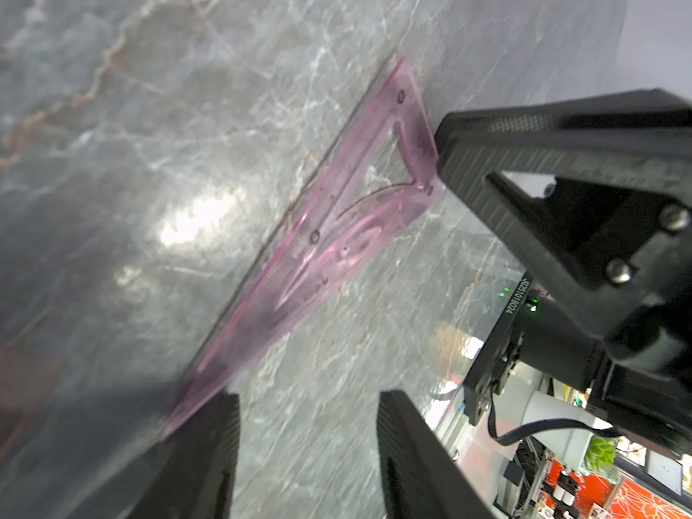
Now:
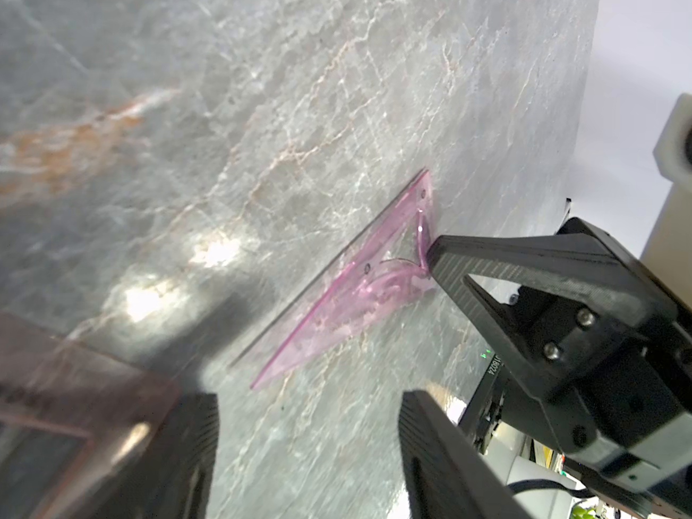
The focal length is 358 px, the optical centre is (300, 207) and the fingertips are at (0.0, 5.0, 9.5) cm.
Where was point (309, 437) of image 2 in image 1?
[273, 400]
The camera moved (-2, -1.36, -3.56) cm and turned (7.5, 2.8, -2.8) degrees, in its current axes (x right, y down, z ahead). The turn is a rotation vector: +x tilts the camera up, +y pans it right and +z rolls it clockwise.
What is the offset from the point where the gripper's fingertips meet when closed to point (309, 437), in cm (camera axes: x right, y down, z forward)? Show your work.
Match in image 1: (273, 400)
Lens distortion: small
Corrected for the turn = (273, 400) rotated by (-7.5, -2.8, 2.8) degrees = (241, 465)
Parallax in x = 241 - 309 = -68 px
Pixels from centre = 241 - 300 = -59 px
Depth = (focal length * move right - pixels from centre * move ahead) / parallax = (358 * (-2) - (-59) * (-3.56)) / (-68) = (-716 - 210.04) / (-68) = -926.04 / (-68) = 13.6 cm
Right of the camera ~ 0.3 cm
Down from the camera ~ 8.2 cm
Offset = (right, down, depth) - fingertips = (0.3, 8.2, 13.6) - (0.0, 5.0, 9.5) = (0.3, 3.2, 4.1) cm
Is that point where the fingertips would close? no
